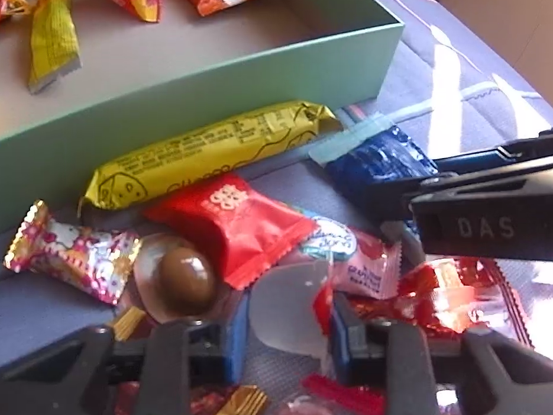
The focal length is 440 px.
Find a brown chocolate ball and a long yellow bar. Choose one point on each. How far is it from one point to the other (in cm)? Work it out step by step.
Brown chocolate ball: at (186, 277), depth: about 17.6 cm
Long yellow bar: at (215, 153), depth: about 19.7 cm
Difference in the image plane: about 5.3 cm
Depth difference = 19.7 - 17.6 = 2.1 cm
Straight-line distance = sqrt(difference in the image plane^2 + depth difference^2) = sqrt(5.3^2 + 2.1^2) = 5.7 cm
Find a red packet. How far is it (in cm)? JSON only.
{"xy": [239, 224], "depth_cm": 18.3}
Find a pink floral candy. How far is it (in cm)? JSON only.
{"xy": [73, 251], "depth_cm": 17.5}
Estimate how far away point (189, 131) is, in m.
0.206
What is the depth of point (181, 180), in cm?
19.3
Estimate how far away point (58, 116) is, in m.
0.159
